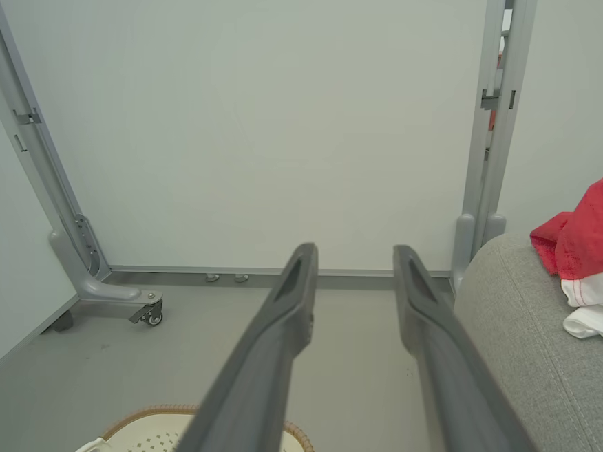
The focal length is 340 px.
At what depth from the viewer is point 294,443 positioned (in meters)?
0.42

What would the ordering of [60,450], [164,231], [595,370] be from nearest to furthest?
[595,370], [60,450], [164,231]

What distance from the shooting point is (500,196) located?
0.67 meters

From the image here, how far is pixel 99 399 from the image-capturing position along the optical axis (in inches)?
26.98

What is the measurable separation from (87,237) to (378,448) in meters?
0.84

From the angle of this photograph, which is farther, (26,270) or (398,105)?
(26,270)

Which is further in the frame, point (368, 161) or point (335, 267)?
point (335, 267)

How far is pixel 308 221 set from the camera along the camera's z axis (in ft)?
2.58

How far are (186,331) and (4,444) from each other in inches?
13.89

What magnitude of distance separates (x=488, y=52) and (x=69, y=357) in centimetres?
106.1

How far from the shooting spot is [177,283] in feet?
3.23

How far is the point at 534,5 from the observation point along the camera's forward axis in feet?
1.67

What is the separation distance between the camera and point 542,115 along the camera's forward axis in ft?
1.91

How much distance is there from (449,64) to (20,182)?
2.817 ft

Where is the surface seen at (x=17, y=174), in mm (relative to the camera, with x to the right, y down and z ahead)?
(-556, -102, 711)

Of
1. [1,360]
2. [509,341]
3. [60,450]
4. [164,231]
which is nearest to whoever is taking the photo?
[509,341]

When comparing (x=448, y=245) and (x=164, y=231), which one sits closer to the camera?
(x=448, y=245)

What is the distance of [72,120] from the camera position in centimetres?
78.2

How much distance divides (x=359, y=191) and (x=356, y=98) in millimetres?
192

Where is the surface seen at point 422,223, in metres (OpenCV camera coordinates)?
(0.271, -0.006, 0.731)

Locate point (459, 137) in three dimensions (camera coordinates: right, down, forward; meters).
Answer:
(0.312, -0.176, 0.634)

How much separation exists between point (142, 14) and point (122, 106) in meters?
0.19

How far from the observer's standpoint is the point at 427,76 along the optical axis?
598mm
